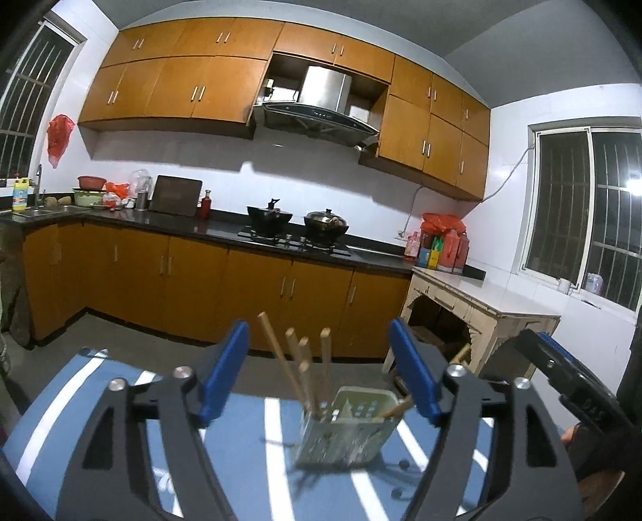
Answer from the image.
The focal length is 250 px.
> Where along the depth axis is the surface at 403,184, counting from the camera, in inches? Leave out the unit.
81.1
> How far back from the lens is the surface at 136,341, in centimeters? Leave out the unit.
123.4
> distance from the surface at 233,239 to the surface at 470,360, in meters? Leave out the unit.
1.377
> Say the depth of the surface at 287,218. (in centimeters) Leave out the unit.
160.0
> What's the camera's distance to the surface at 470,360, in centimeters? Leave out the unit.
89.5
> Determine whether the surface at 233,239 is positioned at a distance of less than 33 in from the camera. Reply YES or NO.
NO
